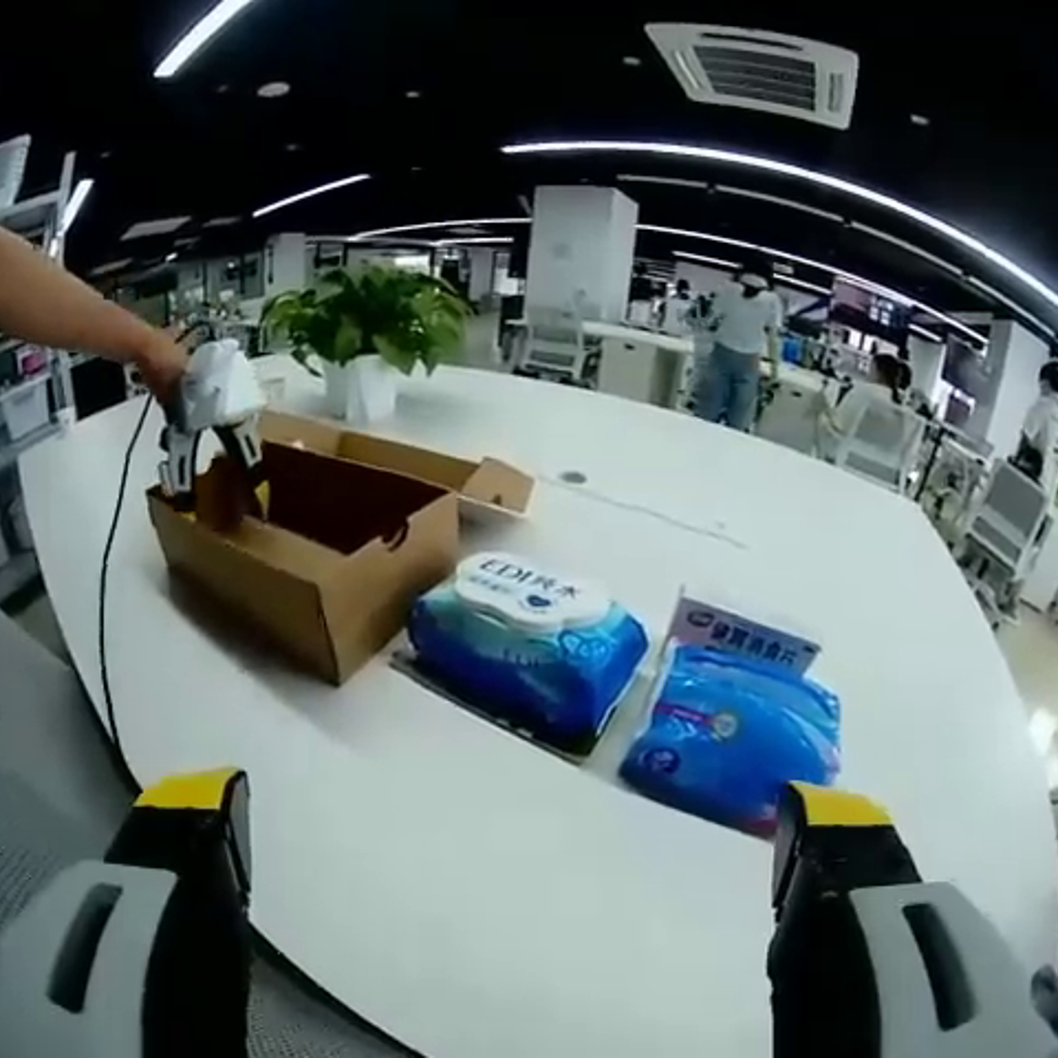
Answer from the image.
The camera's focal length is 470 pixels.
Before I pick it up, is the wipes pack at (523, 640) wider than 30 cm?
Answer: No
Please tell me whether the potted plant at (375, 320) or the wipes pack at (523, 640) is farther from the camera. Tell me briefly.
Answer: My answer is the potted plant.
